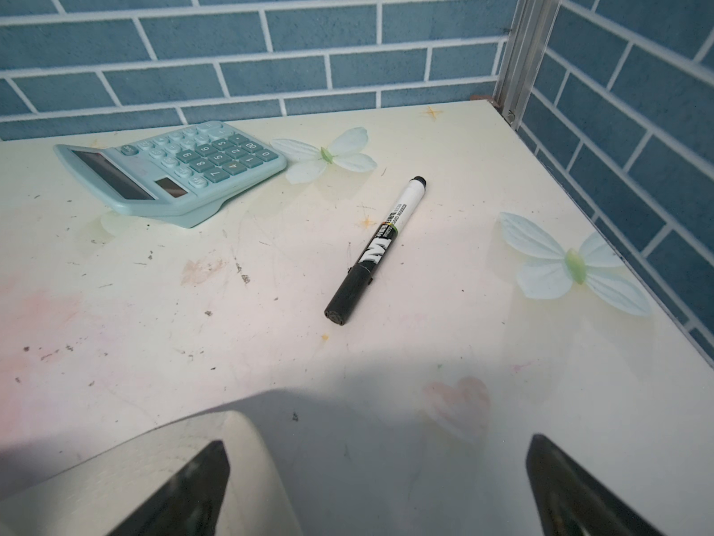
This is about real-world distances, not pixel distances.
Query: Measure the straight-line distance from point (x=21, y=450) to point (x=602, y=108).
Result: I get 50.3 cm.
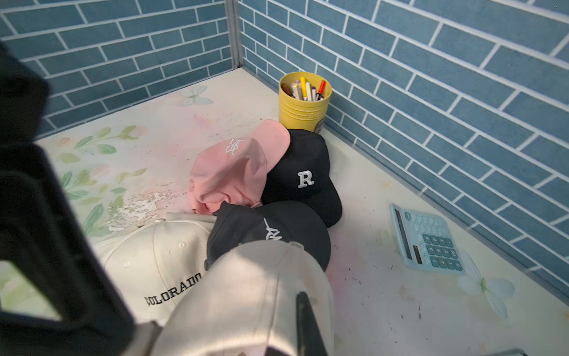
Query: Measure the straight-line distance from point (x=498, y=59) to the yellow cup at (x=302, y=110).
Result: I get 33.1 cm.
